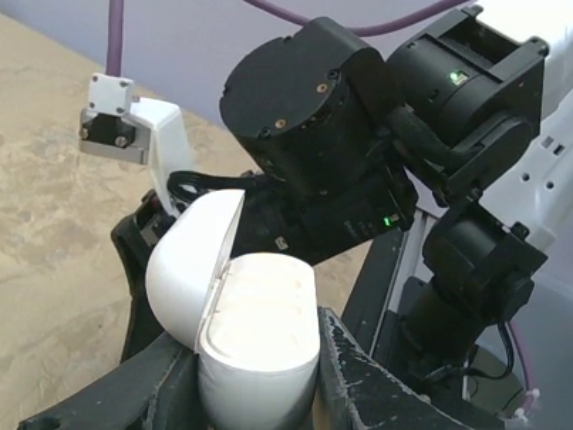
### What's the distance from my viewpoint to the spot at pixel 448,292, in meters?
0.461 m

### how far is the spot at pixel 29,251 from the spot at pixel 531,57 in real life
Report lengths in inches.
14.7 in

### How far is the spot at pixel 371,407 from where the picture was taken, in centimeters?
8.1 cm

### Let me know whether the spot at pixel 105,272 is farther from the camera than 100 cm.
Nope

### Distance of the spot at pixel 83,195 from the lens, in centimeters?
51.8 cm

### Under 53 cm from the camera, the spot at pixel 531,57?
Yep

